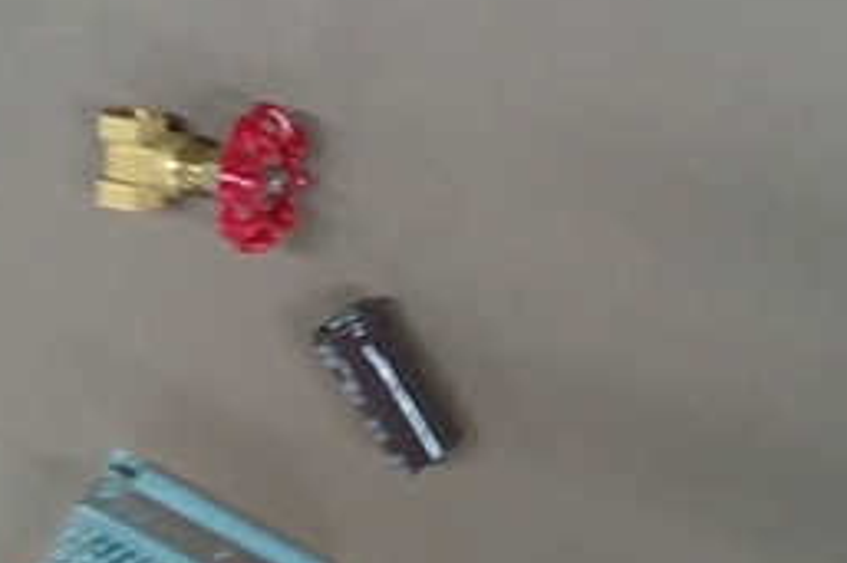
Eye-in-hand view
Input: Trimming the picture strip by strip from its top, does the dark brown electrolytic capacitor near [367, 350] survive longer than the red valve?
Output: yes
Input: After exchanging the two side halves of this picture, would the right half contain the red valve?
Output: yes
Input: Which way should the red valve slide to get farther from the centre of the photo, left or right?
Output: left
